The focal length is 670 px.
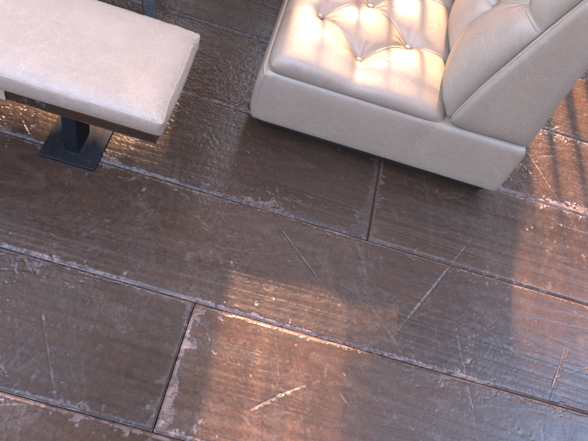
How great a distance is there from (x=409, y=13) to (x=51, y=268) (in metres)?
1.21

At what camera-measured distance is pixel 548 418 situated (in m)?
1.69

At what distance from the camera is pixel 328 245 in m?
1.82

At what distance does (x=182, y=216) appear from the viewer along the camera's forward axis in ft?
5.82

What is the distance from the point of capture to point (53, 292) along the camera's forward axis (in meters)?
1.59

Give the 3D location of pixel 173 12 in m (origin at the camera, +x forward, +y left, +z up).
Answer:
(2.18, 0.39, 0.68)

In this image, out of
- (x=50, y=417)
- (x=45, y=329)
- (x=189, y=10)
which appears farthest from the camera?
(x=189, y=10)

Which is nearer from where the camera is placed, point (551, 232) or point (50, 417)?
point (50, 417)

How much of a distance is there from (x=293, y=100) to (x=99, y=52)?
559 mm

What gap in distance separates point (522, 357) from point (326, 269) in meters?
0.56

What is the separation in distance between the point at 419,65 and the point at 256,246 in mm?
659

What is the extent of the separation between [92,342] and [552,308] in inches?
48.2

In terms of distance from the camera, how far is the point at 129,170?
5.98 ft

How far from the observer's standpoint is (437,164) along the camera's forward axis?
1933 millimetres

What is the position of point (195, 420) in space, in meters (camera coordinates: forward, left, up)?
(1.50, 0.22, -0.44)

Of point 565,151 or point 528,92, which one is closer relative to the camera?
point 528,92

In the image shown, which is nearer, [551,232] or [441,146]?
[441,146]

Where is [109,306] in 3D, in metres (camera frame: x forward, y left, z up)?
(1.60, 0.44, -0.20)

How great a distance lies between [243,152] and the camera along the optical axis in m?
1.93

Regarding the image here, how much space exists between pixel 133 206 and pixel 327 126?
581 millimetres

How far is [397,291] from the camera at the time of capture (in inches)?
70.5

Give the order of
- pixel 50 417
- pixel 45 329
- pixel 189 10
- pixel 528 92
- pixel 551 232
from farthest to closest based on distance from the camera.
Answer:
pixel 189 10
pixel 551 232
pixel 528 92
pixel 45 329
pixel 50 417

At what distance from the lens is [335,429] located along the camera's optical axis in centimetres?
156
